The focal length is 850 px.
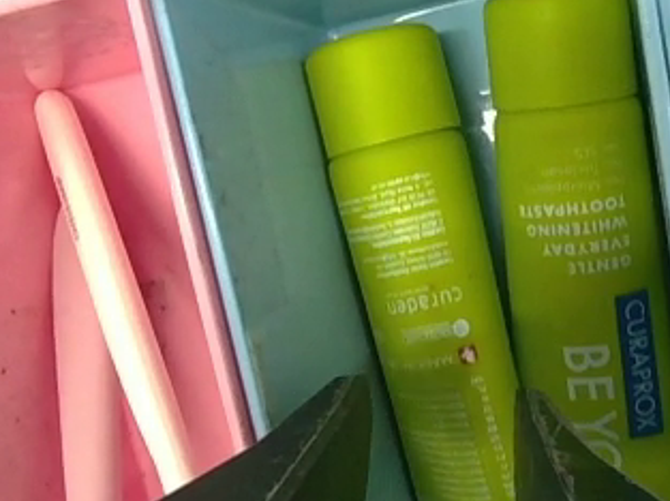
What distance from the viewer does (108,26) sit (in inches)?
6.28

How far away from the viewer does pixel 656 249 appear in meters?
0.16

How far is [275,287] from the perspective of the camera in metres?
0.15

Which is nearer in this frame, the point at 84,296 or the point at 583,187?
the point at 583,187

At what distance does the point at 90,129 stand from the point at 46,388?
63 millimetres

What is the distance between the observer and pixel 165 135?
0.13 metres

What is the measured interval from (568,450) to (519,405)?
0.02 meters

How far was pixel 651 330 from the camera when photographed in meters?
0.16

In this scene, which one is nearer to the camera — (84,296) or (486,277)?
(486,277)

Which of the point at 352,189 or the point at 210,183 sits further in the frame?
the point at 352,189

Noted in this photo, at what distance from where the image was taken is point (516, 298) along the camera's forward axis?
17.0 cm

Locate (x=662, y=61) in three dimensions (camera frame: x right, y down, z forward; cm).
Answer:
(4.5, -2.6, 11.1)

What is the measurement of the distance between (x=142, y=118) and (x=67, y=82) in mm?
18

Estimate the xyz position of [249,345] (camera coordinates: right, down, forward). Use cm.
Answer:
(-1.3, 1.6, 14.0)

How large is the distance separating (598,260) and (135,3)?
0.09 m

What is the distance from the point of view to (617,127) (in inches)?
6.00

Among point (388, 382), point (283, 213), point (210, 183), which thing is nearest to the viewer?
point (210, 183)

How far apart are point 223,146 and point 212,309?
2.7cm

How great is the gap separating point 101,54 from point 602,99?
10.1cm

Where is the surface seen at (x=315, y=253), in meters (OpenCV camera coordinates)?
(-0.003, 0.001, 0.171)

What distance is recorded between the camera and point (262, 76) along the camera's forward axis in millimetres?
161

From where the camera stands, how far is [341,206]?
0.585ft

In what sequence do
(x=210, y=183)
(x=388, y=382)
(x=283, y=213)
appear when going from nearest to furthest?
(x=210, y=183) → (x=283, y=213) → (x=388, y=382)
